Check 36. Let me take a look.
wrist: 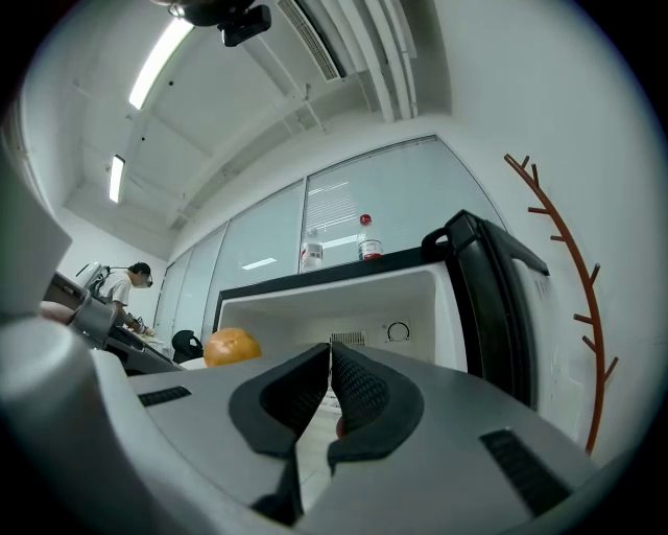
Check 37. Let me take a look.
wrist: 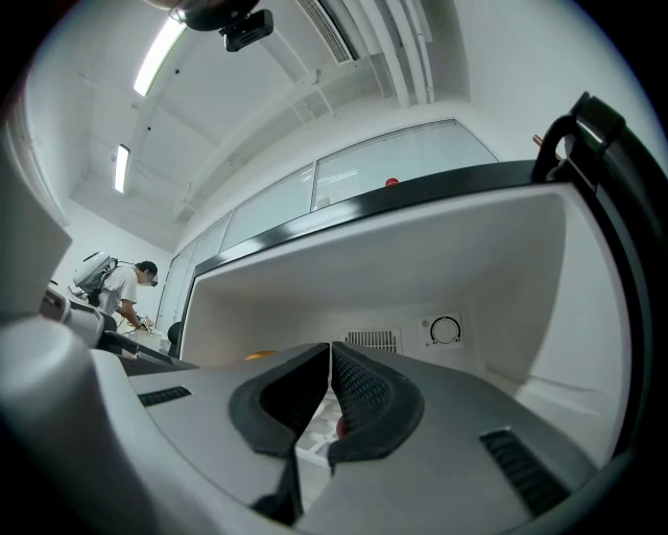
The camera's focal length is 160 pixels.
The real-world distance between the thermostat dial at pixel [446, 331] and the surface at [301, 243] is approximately 24.1 centimeters.
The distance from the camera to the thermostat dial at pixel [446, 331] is 19.9 centimeters.
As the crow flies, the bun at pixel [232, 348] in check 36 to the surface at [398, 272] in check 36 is 21.3 centimeters.
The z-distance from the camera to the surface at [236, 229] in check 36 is 138.4 centimeters.
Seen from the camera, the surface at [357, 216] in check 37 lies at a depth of 9.5 centimeters.
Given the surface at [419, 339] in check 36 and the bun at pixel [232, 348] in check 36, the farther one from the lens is the surface at [419, 339] in check 36.
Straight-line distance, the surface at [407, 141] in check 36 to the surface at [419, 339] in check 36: 127.1 centimeters.
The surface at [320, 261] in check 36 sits 42.5 centimeters from the camera.
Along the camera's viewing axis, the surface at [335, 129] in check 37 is 117.6 centimeters out.
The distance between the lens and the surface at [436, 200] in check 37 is 7.6 centimeters.
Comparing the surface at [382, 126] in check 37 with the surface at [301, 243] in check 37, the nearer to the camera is the surface at [301, 243] in check 37.
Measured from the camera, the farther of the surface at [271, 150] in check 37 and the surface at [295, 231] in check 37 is the surface at [271, 150] in check 37.
